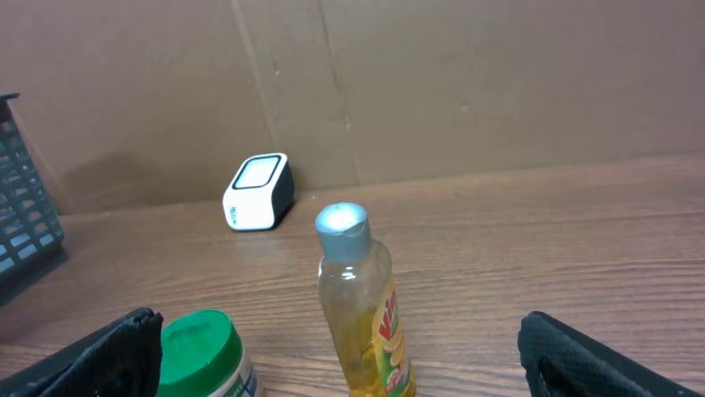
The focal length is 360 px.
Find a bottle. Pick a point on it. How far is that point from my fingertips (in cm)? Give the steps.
Where the fingertips would meet: at (348, 327), depth ≈ 9.5 cm
Bottle: at (356, 281), depth ≈ 21.0 cm
Ahead = object depth − fingertip depth = 21.0 − 9.5 = 11.5 cm
Right of the fingertips ≈ 0.4 cm
Down from the fingertips ≈ 1.5 cm
Straight-line distance = √(ahead² + right² + down²) = √(11.5² + 0.4² + 1.5²) = 11.6 cm
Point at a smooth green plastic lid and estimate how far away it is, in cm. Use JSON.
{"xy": [202, 343], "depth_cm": 25.3}
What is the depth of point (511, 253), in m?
0.399
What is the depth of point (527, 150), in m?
0.571
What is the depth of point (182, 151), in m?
0.725
